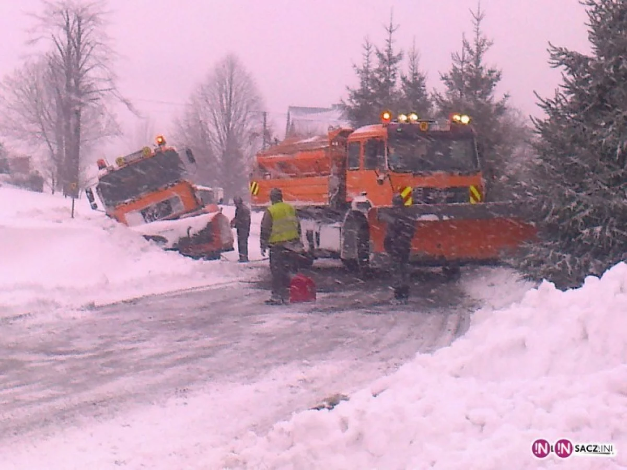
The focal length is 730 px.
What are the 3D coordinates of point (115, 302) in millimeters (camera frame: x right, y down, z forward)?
(-3108, 1060, 11375)

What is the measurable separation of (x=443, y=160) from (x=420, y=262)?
76.9 inches

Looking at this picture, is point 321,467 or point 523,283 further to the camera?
point 523,283

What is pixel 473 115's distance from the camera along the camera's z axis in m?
20.0

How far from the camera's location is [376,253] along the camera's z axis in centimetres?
1212

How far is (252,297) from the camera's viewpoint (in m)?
11.9

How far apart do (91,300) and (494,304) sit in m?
6.12

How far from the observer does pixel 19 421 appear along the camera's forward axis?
5.75 meters

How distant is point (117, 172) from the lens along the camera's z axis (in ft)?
58.7

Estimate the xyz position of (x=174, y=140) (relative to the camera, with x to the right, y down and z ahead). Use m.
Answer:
(-12.59, -8.61, 65.88)

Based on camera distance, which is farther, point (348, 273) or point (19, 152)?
point (19, 152)

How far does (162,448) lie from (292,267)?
6248 mm

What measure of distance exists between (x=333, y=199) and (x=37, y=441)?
31.1 feet

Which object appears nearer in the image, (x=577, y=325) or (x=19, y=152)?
(x=577, y=325)

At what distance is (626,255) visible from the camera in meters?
8.90

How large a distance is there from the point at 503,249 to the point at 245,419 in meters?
7.12

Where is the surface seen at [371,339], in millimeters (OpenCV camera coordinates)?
(687, 1229, 8555)

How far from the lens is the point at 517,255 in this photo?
35.2ft

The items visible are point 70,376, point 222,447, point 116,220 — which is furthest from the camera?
point 116,220

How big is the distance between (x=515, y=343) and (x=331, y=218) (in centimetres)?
907

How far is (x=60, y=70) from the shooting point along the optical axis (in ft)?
149

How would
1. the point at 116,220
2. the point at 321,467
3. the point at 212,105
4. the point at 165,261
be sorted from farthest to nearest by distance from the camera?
the point at 212,105
the point at 116,220
the point at 165,261
the point at 321,467

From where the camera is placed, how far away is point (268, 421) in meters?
5.62
